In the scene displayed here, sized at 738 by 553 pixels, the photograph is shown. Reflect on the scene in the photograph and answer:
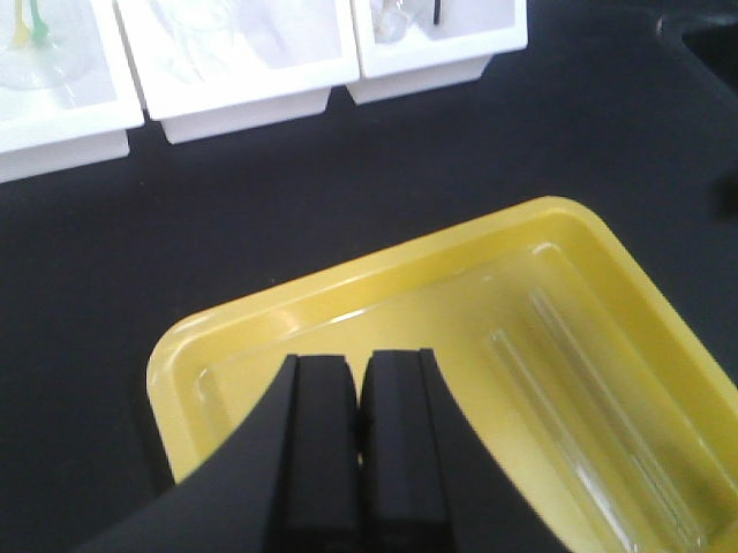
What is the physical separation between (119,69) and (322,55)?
0.502 feet

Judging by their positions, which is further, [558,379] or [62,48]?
[62,48]

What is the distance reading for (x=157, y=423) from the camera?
0.299 m

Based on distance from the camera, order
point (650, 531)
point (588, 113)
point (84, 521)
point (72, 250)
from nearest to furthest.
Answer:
point (84, 521), point (650, 531), point (72, 250), point (588, 113)

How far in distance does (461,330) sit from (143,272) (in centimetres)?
21.7

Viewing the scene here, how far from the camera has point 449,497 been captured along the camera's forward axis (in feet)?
0.241

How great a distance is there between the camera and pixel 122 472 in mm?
312

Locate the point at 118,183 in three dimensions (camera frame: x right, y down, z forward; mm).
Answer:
(-169, -51, 409)

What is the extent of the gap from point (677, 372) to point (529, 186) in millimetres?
177

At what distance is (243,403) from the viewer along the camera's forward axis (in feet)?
1.121

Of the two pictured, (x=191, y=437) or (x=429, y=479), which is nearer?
(x=429, y=479)

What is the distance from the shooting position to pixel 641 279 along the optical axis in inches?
15.83

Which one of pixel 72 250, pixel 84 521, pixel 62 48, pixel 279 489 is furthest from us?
pixel 62 48

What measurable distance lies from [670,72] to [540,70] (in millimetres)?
148

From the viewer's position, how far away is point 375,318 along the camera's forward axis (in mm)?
385

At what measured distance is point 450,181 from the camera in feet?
1.511

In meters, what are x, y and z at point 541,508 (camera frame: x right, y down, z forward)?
(0.110, 0.149, 0.339)

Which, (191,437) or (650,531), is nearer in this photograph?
(191,437)

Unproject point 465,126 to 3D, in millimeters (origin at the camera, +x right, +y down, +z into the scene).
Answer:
(96, -113, 498)

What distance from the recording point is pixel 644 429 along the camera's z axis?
0.374 meters

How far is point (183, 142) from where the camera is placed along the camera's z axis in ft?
1.441

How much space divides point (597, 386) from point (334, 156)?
0.256m

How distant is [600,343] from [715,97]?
0.341 m
